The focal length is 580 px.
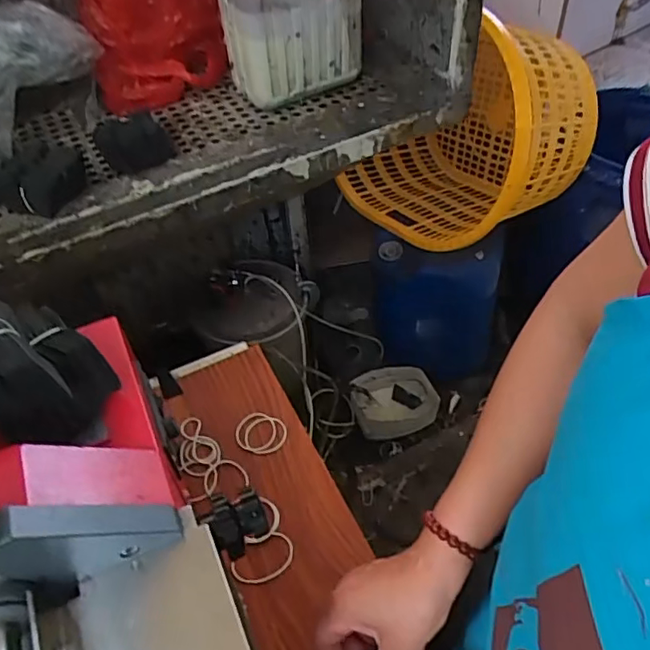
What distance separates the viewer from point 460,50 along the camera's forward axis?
32.69 inches

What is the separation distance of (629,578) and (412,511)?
1.143 m

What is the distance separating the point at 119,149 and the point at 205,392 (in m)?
0.366

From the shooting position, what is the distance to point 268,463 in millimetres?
624

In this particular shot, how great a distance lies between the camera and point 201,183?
801 millimetres

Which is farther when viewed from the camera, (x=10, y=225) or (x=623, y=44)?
(x=623, y=44)

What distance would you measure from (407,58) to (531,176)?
313 mm

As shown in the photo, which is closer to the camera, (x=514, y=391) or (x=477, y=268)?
(x=514, y=391)

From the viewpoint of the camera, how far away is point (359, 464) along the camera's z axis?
1.387m

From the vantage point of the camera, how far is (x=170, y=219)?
796mm

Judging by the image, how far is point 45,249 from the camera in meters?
0.730

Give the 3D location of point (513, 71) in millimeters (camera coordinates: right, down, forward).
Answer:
(310, -417, 950)

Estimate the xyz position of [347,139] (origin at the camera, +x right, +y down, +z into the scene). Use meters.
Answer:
(0.034, -0.274, 0.852)

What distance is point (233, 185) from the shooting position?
80.5 cm

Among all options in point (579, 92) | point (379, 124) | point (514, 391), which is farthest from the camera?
point (579, 92)

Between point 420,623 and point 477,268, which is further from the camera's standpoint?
point 477,268

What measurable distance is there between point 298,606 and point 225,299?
79.8cm

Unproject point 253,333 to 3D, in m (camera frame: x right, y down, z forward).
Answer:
(-0.154, 0.018, 1.238)

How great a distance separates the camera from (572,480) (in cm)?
25.3

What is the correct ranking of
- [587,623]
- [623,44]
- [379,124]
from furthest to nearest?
[623,44] > [379,124] > [587,623]

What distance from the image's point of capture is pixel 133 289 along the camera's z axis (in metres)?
1.341

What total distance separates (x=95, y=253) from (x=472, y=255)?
75.3 cm

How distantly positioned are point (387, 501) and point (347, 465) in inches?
5.46
